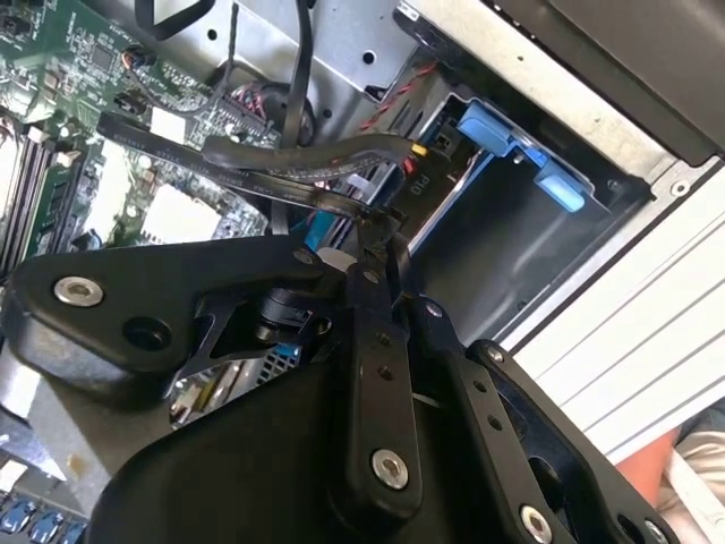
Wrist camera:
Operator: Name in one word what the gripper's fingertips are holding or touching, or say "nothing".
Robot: Cable
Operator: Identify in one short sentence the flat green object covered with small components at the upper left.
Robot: It is a computer circuit board.
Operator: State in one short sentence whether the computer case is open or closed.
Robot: The computer case is open, with its insides exposed.
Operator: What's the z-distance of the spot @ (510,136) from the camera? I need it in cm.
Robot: approximately 14.0 cm
